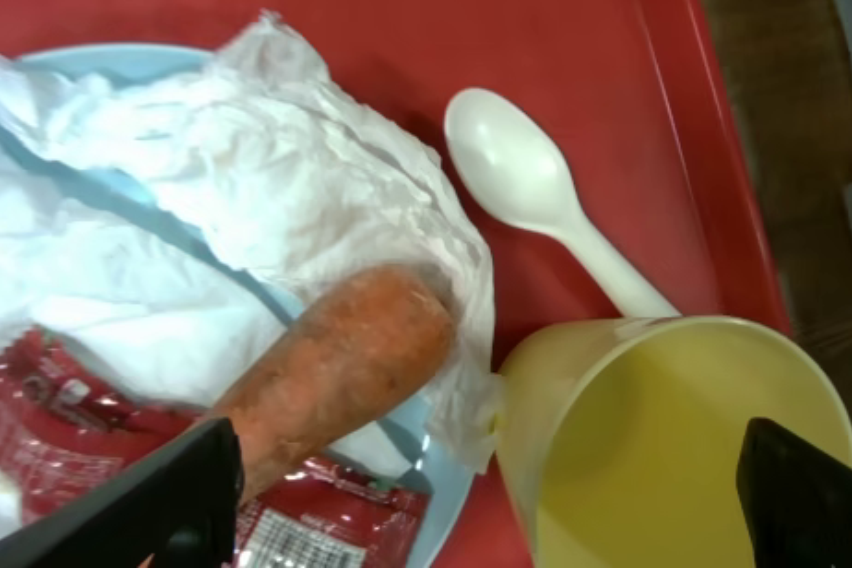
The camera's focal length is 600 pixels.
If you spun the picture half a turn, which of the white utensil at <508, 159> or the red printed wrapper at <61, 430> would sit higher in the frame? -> the red printed wrapper
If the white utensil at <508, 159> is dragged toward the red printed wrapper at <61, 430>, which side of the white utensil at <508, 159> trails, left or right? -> right
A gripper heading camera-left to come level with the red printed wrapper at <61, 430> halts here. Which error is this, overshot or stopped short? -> stopped short
